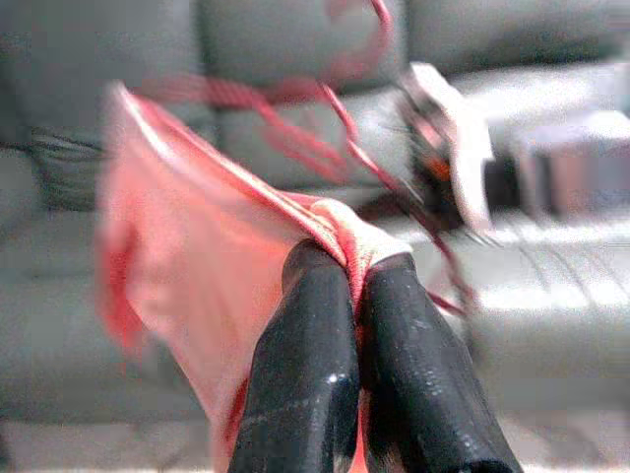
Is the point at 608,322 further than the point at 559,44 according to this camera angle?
No

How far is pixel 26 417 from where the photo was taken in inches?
31.33

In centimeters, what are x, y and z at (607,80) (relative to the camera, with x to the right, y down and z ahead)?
(64.1, -34.4, 87.2)

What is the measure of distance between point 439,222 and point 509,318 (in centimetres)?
50.3

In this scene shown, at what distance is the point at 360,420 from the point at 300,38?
0.988 meters

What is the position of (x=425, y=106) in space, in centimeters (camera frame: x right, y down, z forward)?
(6.7, -8.0, 24.6)

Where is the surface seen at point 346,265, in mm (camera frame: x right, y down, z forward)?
(5, 6, 77)

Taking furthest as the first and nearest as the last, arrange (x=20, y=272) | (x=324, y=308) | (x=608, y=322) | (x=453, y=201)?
(x=20, y=272)
(x=608, y=322)
(x=453, y=201)
(x=324, y=308)

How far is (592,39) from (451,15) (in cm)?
32.2

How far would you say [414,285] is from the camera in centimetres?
7.0

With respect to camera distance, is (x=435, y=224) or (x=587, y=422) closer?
(x=435, y=224)

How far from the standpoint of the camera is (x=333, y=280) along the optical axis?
0.070 m

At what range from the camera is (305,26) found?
90.9 centimetres

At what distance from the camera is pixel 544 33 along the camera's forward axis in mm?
882

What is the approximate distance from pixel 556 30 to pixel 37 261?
1251 millimetres

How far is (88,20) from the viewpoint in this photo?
2.931ft

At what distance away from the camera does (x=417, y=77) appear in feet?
0.836

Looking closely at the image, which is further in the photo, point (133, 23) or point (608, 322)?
point (133, 23)

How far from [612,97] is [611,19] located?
6.61 inches

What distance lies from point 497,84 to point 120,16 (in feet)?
2.859

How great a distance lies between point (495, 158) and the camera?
23.1cm

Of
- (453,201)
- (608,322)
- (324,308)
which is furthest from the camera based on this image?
(608,322)

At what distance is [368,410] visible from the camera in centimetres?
6.6
